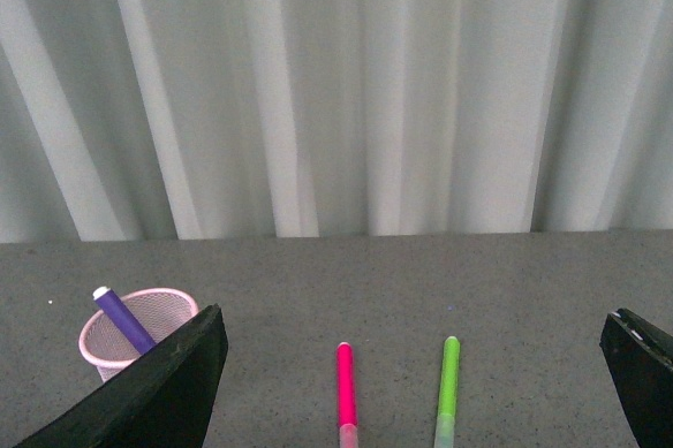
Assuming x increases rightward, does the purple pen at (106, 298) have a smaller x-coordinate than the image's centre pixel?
yes
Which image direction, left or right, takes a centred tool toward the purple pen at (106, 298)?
left
